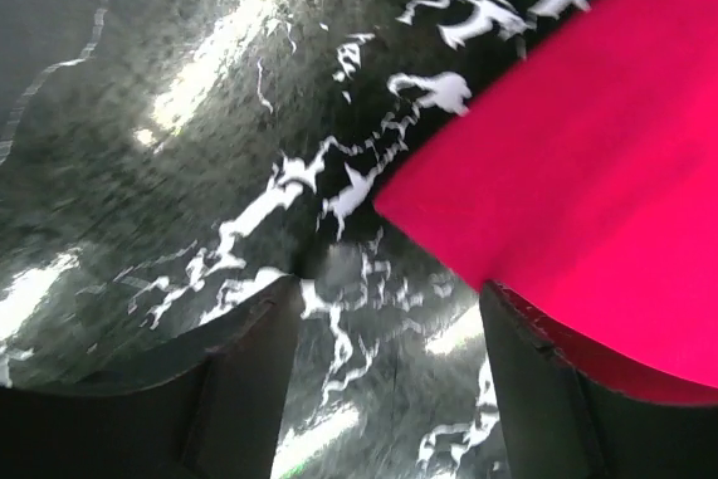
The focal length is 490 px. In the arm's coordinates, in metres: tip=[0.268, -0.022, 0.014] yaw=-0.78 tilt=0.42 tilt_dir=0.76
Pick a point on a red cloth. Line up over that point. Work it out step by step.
Red cloth: at (616, 184)
Spot straight below the gripper: (390, 287)
Gap right in the picture ≈ 0.063 m
Gap up in the picture ≈ 0.036 m
Picture right, in the arm's axes = (cos(yaw), sin(yaw)) = (cos(-0.78), sin(-0.78)) = (0.711, -0.703)
Picture up, in the arm's axes = (-sin(yaw), cos(yaw)) = (0.703, 0.711)
Move = gap right × picture right + gap up × picture up = 0.063 × (0.711, -0.703) + 0.036 × (0.703, 0.711) = (0.070, -0.019) m
Target = tip + move = (0.268, -0.022) + (0.070, -0.019) = (0.338, -0.041) m
Length of the move = √(0.070² + (-0.019)²) = 0.073 m
Already lined up (within 0.02 m)? 0.073 ≥ 0.02, so no
